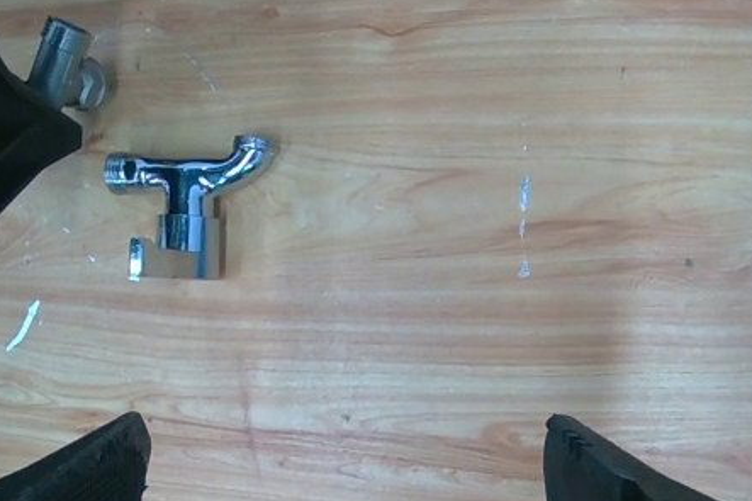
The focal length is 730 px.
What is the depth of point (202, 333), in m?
0.350
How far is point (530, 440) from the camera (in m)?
0.311
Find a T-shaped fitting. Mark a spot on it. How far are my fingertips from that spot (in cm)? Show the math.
Where the fingertips would meet: pixel (347, 434), depth ≈ 14.9 cm
T-shaped fitting: pixel (180, 257), depth ≈ 32.4 cm
Forward = object depth − fingertip depth = 32.4 − 14.9 = 17.5 cm
Right of the fingertips ≈ -8.1 cm
Down from the fingertips ≈ -5.6 cm
Total distance = √(forward² + right² + down²) = √(17.5² + (-8.1)² + (-5.6)²) = 20.1 cm
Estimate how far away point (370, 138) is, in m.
0.322
